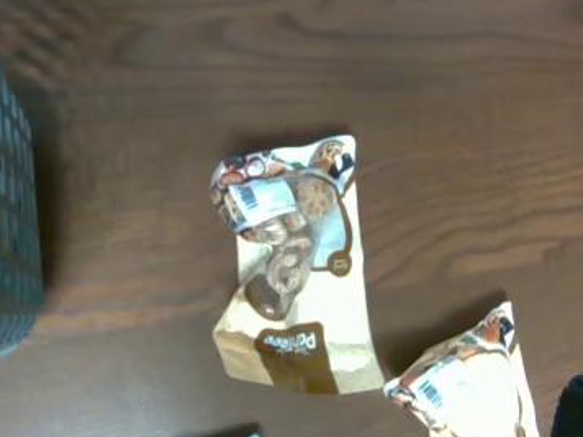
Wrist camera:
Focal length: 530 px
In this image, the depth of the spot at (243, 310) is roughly 43 centimeters.
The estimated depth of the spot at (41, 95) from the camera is 49 centimeters.
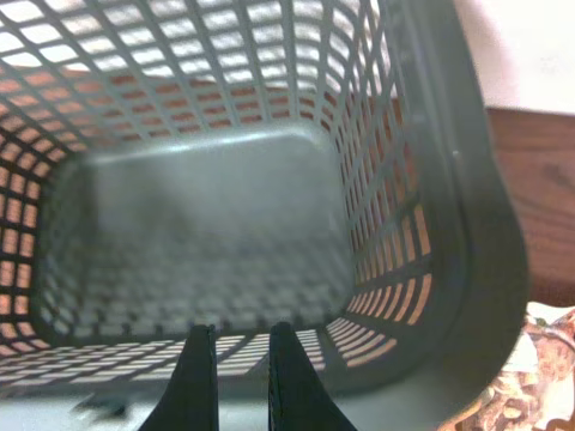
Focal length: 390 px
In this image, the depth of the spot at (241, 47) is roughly 34 centimeters.
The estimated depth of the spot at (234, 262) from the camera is 42 centimeters.
